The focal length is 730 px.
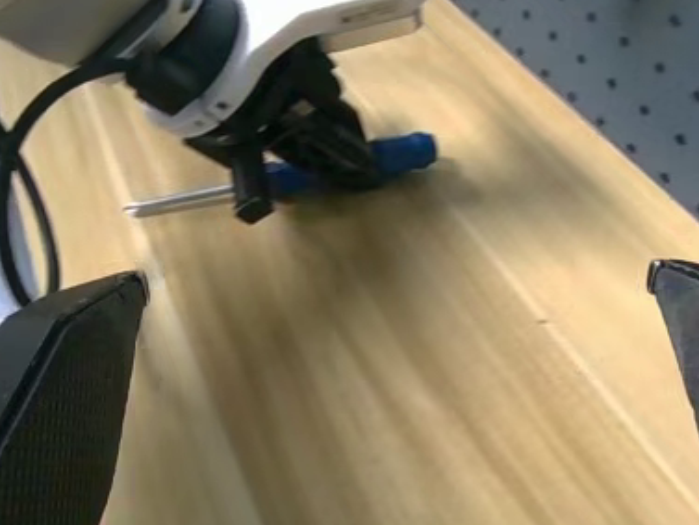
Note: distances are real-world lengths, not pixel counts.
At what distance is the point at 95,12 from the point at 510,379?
206mm

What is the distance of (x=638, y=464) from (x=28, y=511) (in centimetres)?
25.2

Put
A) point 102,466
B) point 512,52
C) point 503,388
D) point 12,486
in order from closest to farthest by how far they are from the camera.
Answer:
point 12,486 < point 102,466 < point 503,388 < point 512,52

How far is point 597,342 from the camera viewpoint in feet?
1.010

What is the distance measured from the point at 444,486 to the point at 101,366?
20.6 centimetres

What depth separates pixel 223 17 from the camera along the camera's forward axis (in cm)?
26.2

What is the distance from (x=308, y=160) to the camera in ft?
1.093

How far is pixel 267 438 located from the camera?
28.4cm

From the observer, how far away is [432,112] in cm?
41.0

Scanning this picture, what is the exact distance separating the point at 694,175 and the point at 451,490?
189 millimetres

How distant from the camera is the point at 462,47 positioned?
17.73 inches

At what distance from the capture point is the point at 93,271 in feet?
1.118

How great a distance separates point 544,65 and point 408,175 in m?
0.113

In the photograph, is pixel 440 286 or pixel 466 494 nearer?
pixel 466 494

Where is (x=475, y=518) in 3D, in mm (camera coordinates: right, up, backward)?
(44, -90, -263)

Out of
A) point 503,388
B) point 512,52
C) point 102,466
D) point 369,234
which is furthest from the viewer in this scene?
point 512,52

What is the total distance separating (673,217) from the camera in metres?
0.354

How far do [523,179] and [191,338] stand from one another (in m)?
0.183

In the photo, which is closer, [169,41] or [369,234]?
[169,41]

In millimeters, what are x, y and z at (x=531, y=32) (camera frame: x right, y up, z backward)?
(104, 132, -415)

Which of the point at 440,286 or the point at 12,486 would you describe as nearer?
the point at 12,486

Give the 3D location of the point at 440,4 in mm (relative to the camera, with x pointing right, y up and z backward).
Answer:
(60, 173, -482)

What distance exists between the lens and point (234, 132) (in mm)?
292
